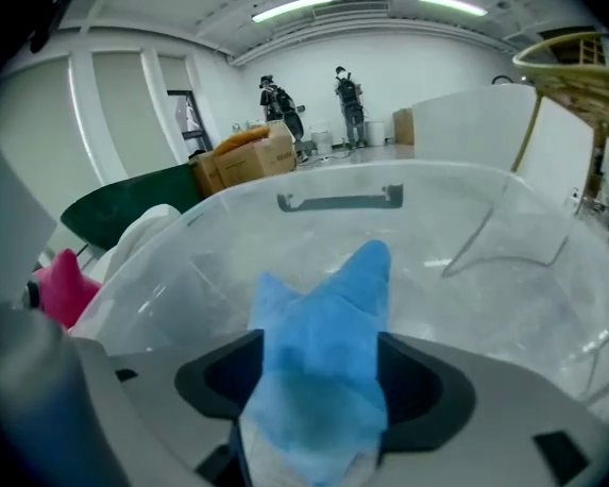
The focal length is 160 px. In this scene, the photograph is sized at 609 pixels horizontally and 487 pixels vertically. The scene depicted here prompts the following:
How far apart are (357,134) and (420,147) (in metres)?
1.707

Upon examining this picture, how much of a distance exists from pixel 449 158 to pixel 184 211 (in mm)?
2162

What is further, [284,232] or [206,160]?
[206,160]

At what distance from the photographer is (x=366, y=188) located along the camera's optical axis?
17.6 centimetres

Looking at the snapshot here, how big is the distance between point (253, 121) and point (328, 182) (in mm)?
1838

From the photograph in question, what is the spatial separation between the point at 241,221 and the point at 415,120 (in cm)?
195.1

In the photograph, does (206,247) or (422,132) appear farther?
(422,132)

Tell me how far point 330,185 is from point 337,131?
3753 mm

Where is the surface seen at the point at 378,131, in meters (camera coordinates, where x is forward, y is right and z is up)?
(2.405, 1.284, 2.037)

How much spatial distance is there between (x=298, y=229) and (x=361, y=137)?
3214mm

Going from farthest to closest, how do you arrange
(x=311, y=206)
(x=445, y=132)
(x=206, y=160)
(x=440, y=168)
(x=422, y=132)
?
(x=206, y=160) > (x=422, y=132) > (x=445, y=132) > (x=311, y=206) > (x=440, y=168)

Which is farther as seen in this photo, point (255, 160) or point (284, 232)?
point (255, 160)

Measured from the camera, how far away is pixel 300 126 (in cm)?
227.0

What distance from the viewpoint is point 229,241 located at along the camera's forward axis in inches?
10.39

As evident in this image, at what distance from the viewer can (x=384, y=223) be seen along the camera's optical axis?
0.177m

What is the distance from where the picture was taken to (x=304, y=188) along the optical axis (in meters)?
0.214

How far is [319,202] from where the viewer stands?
21.0 centimetres

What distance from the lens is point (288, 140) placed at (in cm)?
179.7

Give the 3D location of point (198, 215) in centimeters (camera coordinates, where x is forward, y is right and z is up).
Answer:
(23.4, -16.9, 4.6)

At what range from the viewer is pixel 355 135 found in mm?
2592

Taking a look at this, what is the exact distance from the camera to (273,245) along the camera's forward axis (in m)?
0.255

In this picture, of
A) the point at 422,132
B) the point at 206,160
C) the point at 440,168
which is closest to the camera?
the point at 440,168

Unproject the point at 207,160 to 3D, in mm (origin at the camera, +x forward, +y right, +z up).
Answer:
(1473, -1013, 874)
